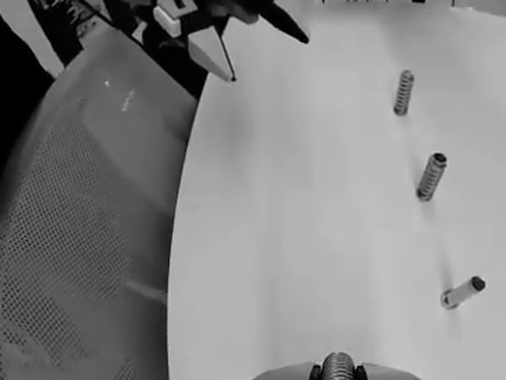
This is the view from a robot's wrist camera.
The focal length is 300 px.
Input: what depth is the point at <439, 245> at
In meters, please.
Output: 0.217 metres
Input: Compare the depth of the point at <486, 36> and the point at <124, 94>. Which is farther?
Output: The point at <486, 36>
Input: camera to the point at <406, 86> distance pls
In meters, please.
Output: 0.270 metres
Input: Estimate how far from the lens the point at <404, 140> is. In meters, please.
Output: 0.284 metres
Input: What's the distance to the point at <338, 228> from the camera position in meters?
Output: 0.252 metres
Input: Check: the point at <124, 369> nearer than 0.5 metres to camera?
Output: Yes
